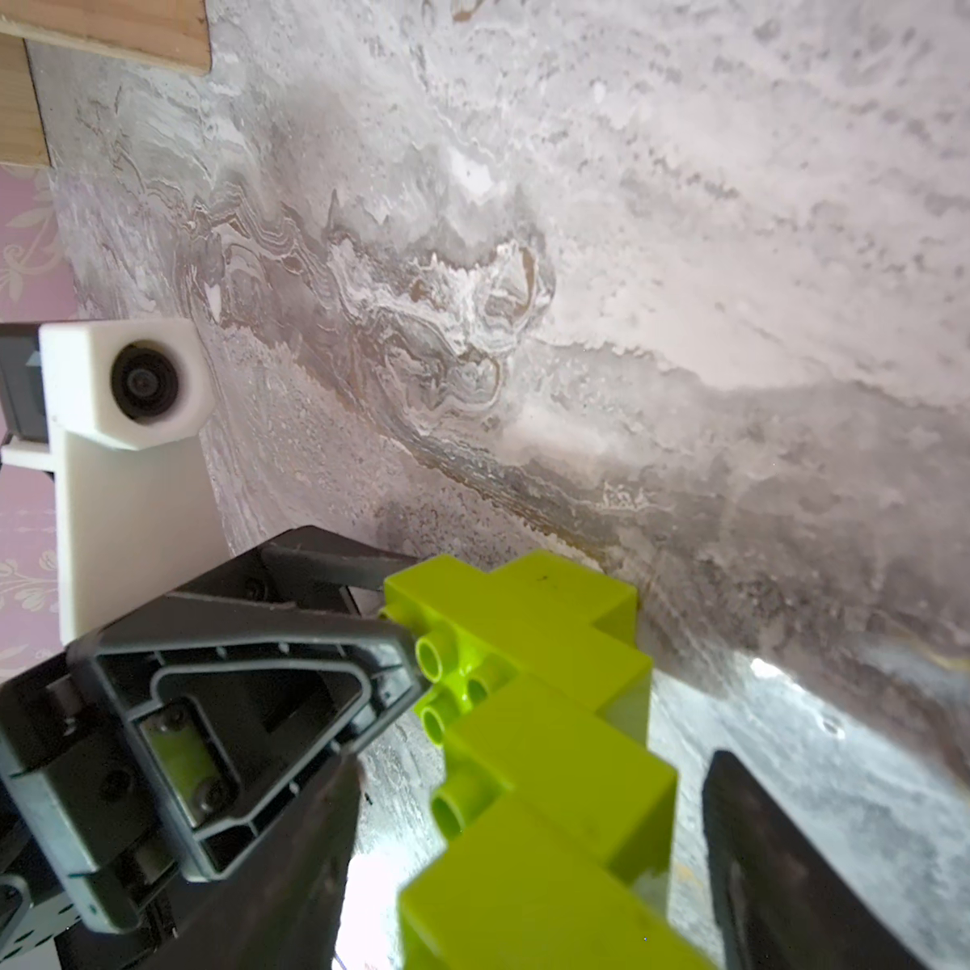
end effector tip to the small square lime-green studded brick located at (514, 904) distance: 33 mm.
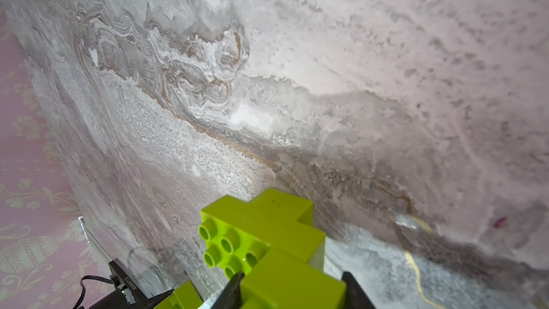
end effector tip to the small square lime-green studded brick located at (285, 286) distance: 21 mm.
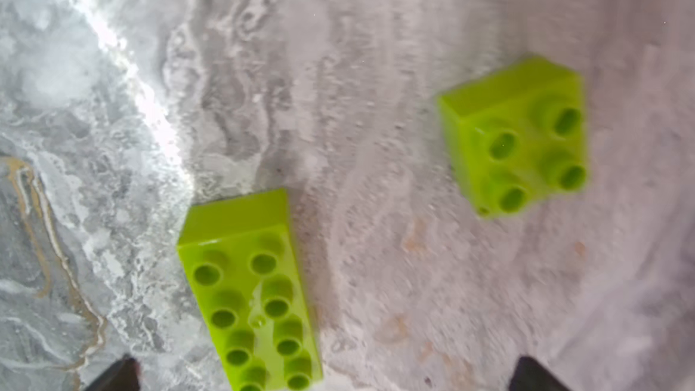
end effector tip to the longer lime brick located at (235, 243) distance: 40 mm.
